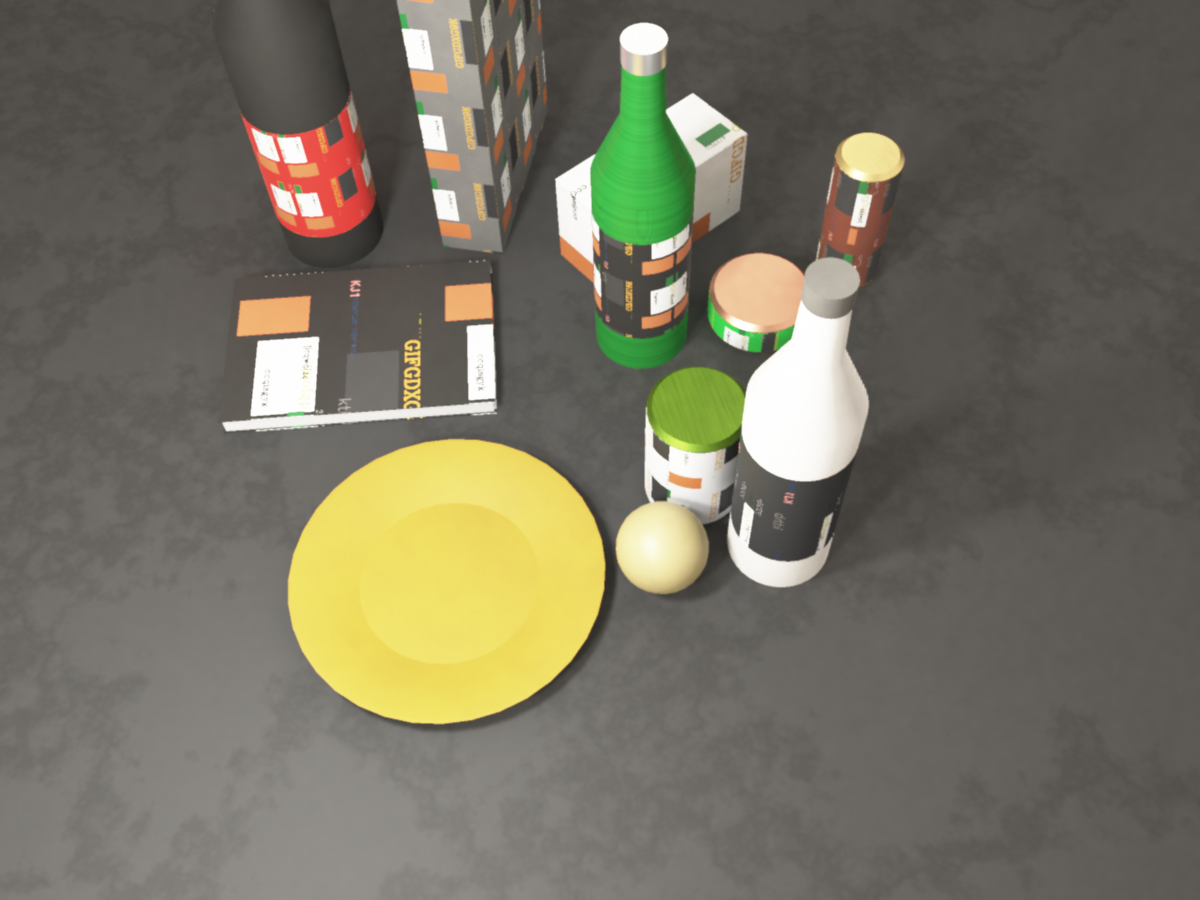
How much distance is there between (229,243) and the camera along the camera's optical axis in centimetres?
110.4

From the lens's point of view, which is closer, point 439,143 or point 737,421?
point 737,421

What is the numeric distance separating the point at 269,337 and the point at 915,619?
1.847 ft

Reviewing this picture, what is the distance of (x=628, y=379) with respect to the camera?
101.2cm

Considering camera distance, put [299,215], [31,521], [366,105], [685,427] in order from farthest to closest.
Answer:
[366,105], [299,215], [31,521], [685,427]

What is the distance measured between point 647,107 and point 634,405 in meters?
0.265

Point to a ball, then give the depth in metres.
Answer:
[662,547], 0.856 metres

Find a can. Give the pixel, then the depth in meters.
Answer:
(755, 301), 1.009 meters

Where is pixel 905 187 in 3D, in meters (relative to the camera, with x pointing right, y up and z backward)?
(0.278, 0.239, -1.122)

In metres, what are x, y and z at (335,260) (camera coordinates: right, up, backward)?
(-0.231, 0.166, -1.078)

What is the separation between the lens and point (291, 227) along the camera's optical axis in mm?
1051

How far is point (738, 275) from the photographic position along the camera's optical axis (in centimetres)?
102.4

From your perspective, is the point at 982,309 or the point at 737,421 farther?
the point at 982,309

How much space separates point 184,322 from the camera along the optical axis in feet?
3.463

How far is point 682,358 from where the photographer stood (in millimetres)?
1023

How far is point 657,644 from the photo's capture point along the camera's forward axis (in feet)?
2.902

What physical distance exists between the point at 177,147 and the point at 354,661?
578 millimetres

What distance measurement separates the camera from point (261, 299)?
1046 mm

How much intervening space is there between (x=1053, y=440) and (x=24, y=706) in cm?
79.3
